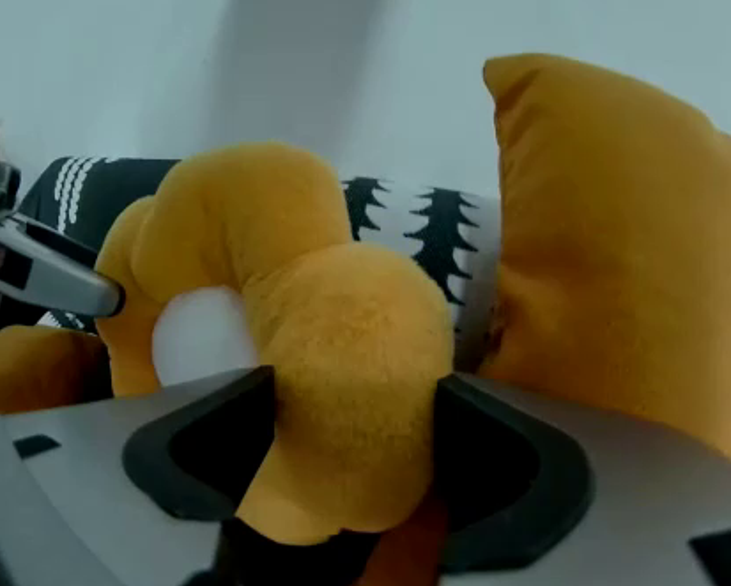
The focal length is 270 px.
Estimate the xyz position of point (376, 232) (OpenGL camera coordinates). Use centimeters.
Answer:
(0.7, 3.8, -16.5)

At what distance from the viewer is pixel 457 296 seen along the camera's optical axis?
15.3 cm

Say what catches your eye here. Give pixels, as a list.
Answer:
- square orange cushion [671, 275]
- orange flower-shaped cushion [315, 328]

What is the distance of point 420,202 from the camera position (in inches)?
6.57

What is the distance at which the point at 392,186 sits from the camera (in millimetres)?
178

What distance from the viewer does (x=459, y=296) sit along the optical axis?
153 mm

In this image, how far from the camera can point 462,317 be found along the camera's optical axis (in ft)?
0.501

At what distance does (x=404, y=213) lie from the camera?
0.166 meters

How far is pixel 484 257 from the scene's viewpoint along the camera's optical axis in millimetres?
151

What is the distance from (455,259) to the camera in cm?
15.4
